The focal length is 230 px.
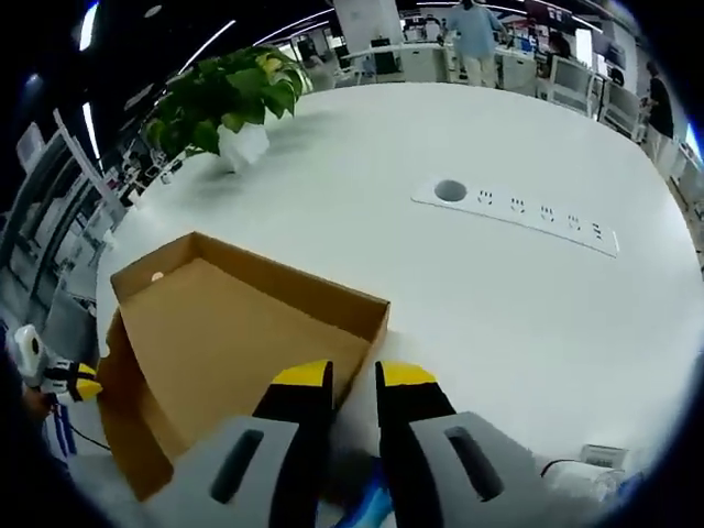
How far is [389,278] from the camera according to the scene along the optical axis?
0.700ft

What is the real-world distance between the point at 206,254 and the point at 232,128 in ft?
0.792

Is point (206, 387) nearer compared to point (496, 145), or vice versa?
point (206, 387)

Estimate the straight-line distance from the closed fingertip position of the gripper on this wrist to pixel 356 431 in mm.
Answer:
78

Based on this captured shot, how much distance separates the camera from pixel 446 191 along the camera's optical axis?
0.848ft

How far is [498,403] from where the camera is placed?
0.125 metres

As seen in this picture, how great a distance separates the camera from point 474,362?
0.150 metres

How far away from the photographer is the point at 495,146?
0.292 m

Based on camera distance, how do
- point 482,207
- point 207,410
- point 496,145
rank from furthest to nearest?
point 496,145 > point 482,207 > point 207,410

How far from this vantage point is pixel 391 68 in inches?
128.32

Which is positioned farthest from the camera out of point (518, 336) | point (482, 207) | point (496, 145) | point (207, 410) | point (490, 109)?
point (490, 109)

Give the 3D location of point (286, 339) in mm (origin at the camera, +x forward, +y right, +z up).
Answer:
(182, -56, -67)

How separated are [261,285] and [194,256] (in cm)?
15.5

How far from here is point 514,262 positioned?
0.185 metres

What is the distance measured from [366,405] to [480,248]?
0.177 m

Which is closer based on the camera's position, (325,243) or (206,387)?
(206,387)

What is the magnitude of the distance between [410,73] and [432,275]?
2947 mm

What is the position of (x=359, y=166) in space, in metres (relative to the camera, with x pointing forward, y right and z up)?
(0.334, 0.009, 0.142)

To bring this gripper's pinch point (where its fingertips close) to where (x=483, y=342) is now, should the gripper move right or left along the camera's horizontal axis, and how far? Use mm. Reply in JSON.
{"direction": "right", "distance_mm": 93}

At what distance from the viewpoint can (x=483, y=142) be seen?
0.999 feet

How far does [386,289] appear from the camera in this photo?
208mm

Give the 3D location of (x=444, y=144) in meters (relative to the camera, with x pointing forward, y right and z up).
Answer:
(0.320, 0.147, 0.185)

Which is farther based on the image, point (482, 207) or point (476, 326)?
point (482, 207)

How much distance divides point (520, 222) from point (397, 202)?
149 mm

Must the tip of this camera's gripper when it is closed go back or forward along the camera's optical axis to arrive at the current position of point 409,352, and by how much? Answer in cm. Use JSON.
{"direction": "forward", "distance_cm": 4.3}

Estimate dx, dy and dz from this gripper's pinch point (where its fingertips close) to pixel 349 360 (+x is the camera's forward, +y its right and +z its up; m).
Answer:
(0.036, -0.014, -0.021)

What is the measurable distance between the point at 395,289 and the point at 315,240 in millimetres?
114
